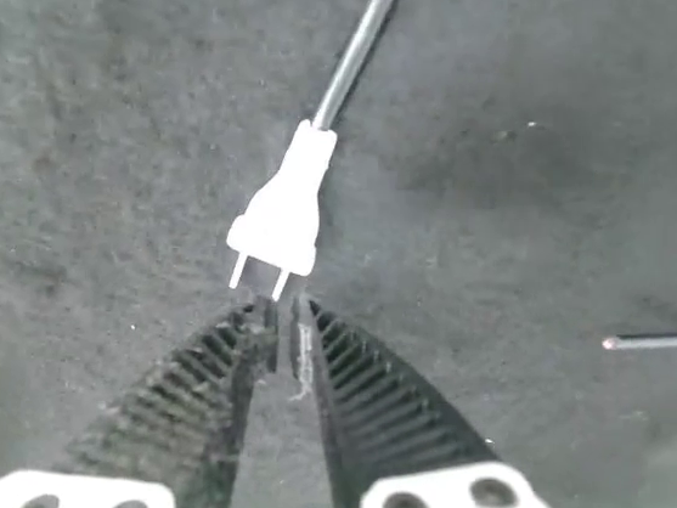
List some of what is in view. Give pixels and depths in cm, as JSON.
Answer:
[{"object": "white two-prong plug", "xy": [281, 214], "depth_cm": 14.7}]

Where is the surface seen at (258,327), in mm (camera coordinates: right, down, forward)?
(-17, 16, 117)

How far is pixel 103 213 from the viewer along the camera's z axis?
0.157 m

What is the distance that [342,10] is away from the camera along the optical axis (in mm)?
121

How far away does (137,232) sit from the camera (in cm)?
16.0

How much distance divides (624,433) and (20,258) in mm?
215

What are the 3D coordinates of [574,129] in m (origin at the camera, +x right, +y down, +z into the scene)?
(0.057, -0.030, 0.136)

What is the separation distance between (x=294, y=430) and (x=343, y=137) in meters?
0.124

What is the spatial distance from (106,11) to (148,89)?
0.019 m

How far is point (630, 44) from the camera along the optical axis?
0.407 ft

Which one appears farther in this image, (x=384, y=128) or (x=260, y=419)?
(x=260, y=419)

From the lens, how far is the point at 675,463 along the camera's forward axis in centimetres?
21.6

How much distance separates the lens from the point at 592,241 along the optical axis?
0.156m

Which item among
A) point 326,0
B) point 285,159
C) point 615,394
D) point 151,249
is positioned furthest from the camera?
point 615,394

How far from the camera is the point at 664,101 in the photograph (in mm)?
132

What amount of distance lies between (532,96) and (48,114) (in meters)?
0.121

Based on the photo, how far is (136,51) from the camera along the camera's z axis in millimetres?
128

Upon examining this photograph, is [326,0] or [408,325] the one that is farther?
[408,325]
